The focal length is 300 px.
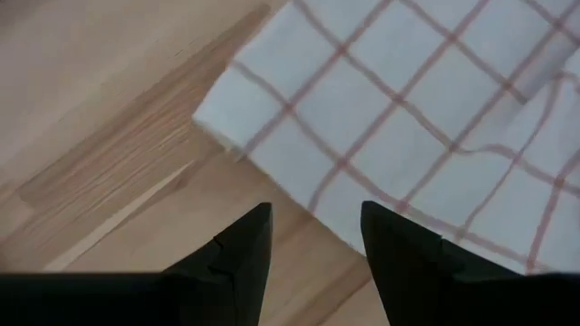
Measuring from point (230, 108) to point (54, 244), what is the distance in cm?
16.9

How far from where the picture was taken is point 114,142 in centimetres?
22.9

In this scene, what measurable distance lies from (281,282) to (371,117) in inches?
5.57

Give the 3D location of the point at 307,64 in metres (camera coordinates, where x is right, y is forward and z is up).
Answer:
(0.014, 0.230, 0.076)

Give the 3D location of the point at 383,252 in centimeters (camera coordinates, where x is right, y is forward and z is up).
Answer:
(2.7, 8.6, -2.6)

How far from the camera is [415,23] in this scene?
0.755 ft

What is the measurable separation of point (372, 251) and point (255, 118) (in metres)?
0.151

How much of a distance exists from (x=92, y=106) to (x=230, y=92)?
10.8 cm

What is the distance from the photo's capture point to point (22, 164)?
0.746 feet

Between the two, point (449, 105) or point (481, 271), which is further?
point (449, 105)

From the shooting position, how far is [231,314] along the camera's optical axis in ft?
0.186

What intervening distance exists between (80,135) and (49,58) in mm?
66

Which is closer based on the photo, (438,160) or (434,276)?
(434,276)

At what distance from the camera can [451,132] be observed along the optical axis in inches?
8.93

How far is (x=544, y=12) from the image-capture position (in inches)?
9.43

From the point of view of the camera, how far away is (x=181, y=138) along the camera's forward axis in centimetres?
23.0

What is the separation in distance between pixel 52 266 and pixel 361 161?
0.807ft

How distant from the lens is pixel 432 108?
0.222m

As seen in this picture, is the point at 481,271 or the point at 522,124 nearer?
the point at 481,271

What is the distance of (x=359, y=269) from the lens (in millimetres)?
226

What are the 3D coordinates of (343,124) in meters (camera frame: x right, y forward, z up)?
(0.039, 0.218, 0.028)
